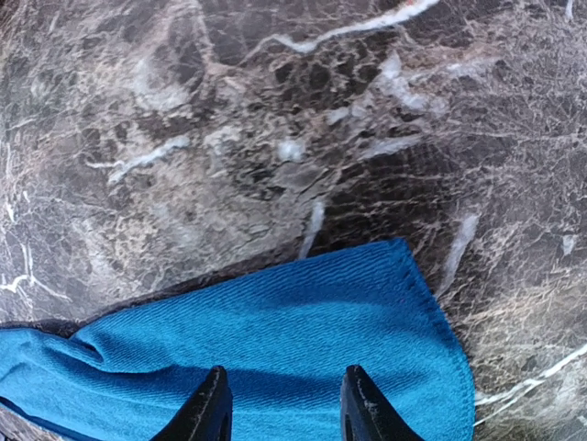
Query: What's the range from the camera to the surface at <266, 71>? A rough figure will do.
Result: 10 cm.
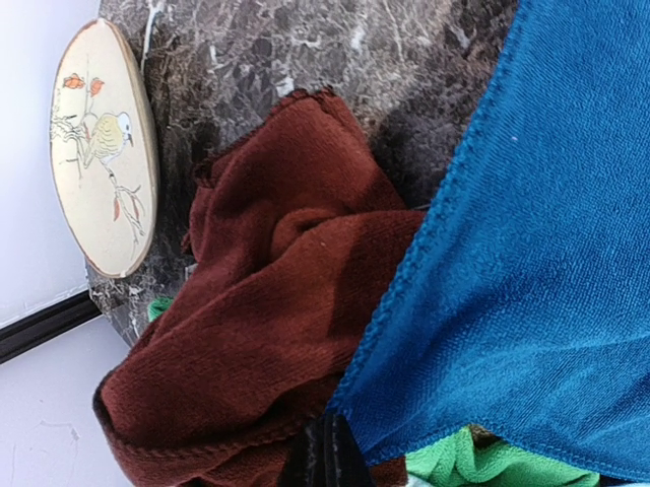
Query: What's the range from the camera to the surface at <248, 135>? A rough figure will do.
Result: 15 cm.
